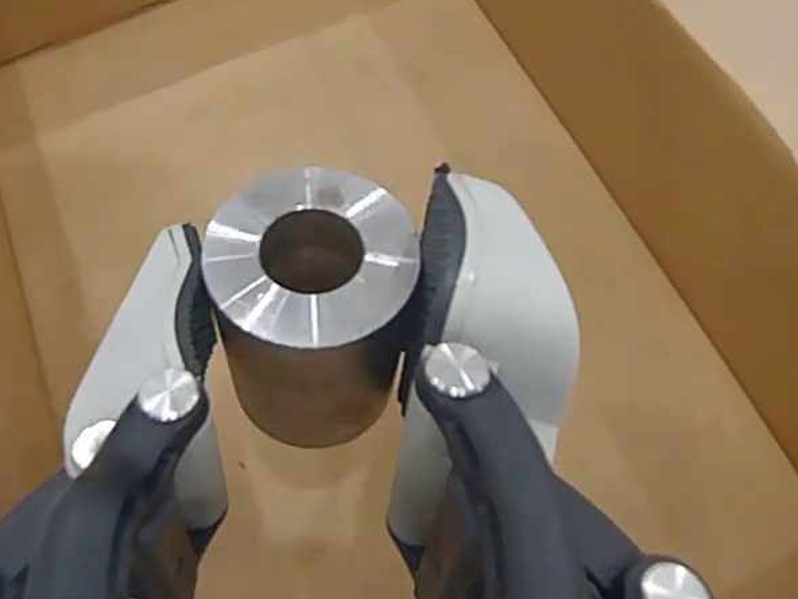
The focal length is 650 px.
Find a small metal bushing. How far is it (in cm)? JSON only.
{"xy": [324, 381], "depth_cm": 11.2}
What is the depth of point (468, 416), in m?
0.084
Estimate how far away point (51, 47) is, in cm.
25.9
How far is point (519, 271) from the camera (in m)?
0.102
